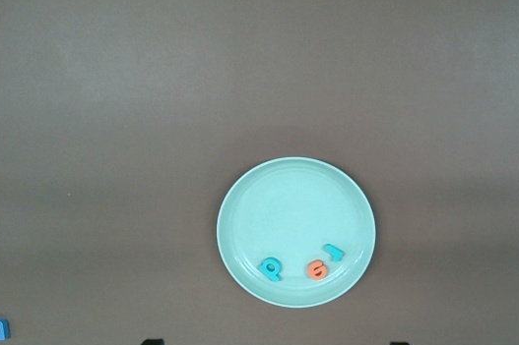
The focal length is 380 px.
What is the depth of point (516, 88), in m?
0.446
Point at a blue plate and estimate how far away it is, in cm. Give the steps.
Position in the image: (295, 232)
Endpoints: (217, 232), (374, 232)
Size in the image = 374 − 217 = 157 px
True size ≈ 19.7 cm
Depth = focal length × true size / size in the image = 380 × 19.7 / 157 = 47.7 cm
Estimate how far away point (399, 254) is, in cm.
50.2
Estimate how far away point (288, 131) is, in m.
0.466
